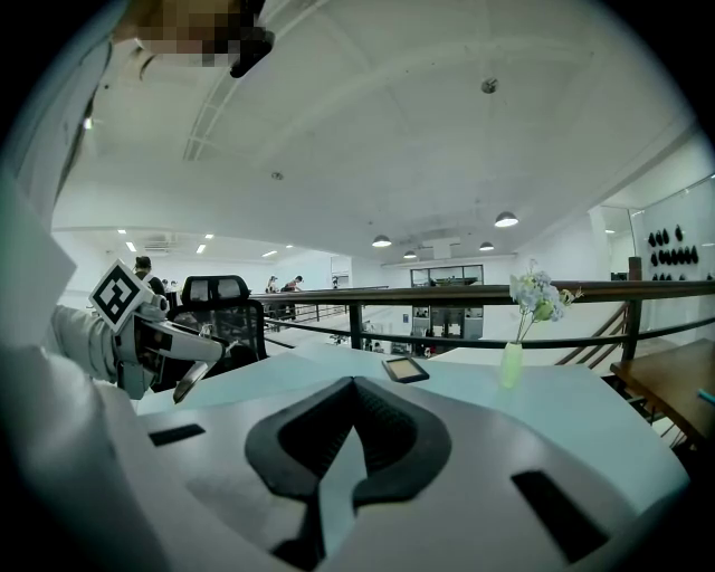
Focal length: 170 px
(1) Under 5 m from the camera, the point at 422,159? Answer yes or no.
Solution: Yes.
(2) Which one is farther, camera-wise: the point at 260,199 or the point at 436,208?
Solution: point at 436,208
(3) Please estimate how far the point at 341,205 lies from the point at 255,170. Use m.
Solution: 1.80
(4) Am I right that the point at 255,170 is closer to the camera than the point at 341,205, or not? Answer yes or no.
Solution: Yes.
(5) Give me the depth of the point at 497,191. Use m.
Solution: 2.71
(6) What's the distance to the point at 237,325 from the camera position (m)?
Solution: 0.79
